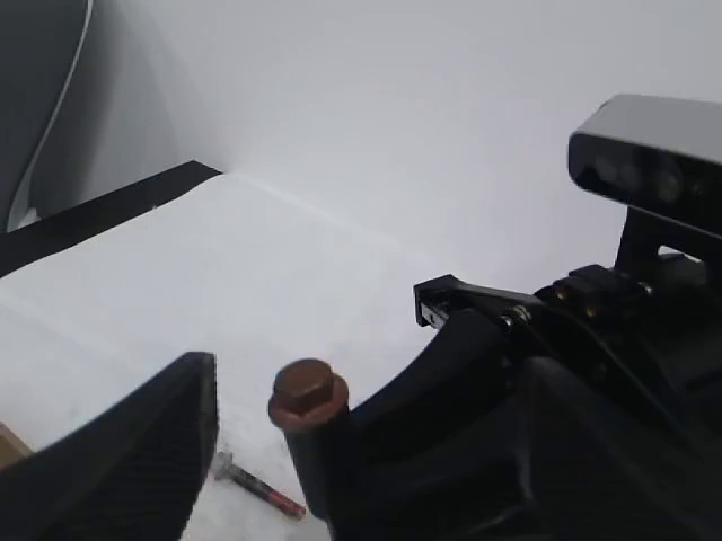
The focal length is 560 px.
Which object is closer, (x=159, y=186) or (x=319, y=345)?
(x=319, y=345)

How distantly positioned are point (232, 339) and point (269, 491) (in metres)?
0.165

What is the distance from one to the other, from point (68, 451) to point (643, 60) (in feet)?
2.078

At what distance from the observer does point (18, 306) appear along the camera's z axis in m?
0.489

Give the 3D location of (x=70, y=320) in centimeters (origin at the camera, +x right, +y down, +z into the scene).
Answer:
(-25.4, 6.5, 49.1)

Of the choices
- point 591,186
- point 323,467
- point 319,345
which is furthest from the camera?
point 319,345

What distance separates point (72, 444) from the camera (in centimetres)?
8.0

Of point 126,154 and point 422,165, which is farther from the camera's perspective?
point 126,154

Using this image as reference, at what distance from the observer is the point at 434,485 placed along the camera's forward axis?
13.7 centimetres

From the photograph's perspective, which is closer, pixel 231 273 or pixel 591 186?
pixel 591 186

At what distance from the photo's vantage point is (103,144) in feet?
2.935

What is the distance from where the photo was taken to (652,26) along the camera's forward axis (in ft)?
1.832

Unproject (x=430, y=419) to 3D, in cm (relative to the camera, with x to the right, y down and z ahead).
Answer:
(2.0, 5.0, 16.2)

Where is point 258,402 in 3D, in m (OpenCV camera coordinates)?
(-0.086, 0.131, 0.465)

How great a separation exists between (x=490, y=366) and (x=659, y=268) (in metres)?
0.065

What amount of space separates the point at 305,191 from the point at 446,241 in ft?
0.697

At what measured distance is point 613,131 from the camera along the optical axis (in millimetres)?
156

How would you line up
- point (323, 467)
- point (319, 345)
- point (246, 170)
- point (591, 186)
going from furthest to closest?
point (246, 170), point (319, 345), point (591, 186), point (323, 467)

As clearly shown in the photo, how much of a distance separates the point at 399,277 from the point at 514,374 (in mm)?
517

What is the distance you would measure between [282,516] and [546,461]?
0.329m

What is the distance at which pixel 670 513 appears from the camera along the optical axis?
2.59 inches

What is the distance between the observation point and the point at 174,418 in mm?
96

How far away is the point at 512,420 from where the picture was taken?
151mm
